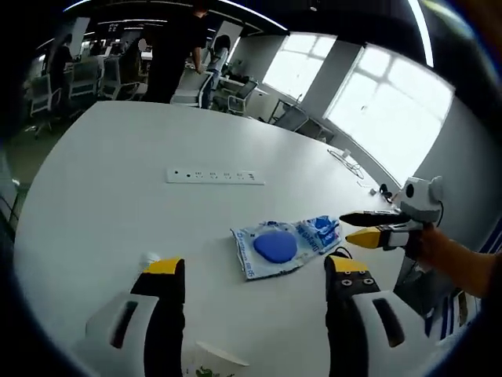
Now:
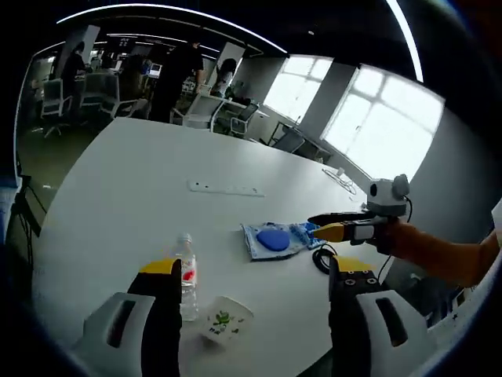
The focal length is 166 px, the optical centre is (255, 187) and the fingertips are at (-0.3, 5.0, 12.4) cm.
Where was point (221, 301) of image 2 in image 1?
[202, 353]
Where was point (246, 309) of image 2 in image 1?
[235, 363]
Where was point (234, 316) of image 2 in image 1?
[220, 373]
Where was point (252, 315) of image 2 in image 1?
[243, 366]
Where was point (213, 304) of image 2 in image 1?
[193, 352]
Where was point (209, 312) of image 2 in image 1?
[188, 362]
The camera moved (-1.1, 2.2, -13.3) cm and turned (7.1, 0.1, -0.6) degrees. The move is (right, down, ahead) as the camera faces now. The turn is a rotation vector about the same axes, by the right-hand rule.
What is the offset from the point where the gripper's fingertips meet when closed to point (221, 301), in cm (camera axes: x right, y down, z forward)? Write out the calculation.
In image 1: (202, 353)
Lens distortion: too large to triangulate
Depth ≈ 21.9 cm
Right of the camera ≈ -5.5 cm
Down from the camera ≈ 18.6 cm
From the fingertips = (right, down, depth) - fingertips = (-5.5, 18.6, 21.9) - (-0.3, 5.0, 12.4) = (-5.2, 13.6, 9.5) cm
Between the fingers? no
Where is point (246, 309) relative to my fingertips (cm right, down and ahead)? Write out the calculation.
In image 1: (235, 363)
Lens distortion: too large to triangulate
Depth ≈ 22.0 cm
Right of the camera ≈ -1.5 cm
Down from the camera ≈ 20.3 cm
From the fingertips = (right, down, depth) - fingertips = (-1.5, 20.3, 22.0) - (-0.3, 5.0, 12.4) = (-1.2, 15.3, 9.6) cm
Between the fingers? no
